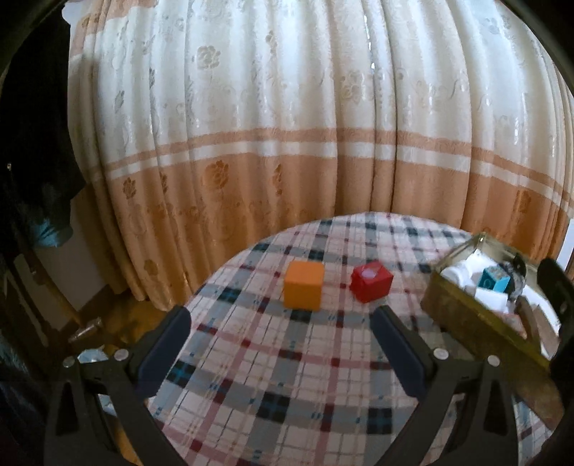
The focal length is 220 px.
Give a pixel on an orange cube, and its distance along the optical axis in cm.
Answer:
[303,289], 21.6 cm

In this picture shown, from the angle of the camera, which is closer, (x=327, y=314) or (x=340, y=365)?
(x=340, y=365)

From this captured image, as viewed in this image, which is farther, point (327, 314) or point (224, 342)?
point (327, 314)

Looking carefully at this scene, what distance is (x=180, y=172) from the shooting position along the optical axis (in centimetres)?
58.7

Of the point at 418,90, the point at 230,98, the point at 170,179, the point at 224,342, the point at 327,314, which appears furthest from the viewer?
the point at 170,179

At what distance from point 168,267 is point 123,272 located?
0.309 meters

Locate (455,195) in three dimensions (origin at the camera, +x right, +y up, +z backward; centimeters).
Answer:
(38.9, 11.1, -36.4)

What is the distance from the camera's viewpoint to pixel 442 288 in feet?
0.580

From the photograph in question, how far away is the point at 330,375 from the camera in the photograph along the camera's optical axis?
0.521 ft

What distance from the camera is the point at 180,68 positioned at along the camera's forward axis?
0.410 metres

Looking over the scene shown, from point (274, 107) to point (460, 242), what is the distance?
47.2cm

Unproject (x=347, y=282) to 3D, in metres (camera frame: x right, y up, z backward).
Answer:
(0.083, -0.047, -0.262)

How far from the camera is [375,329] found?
9.7 centimetres

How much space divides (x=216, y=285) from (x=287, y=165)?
1.266ft

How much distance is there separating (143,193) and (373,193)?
0.746 meters

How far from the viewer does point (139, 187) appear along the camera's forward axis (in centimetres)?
65.5

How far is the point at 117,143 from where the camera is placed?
568 millimetres

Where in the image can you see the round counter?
(273, 362)

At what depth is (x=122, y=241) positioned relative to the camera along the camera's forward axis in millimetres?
800
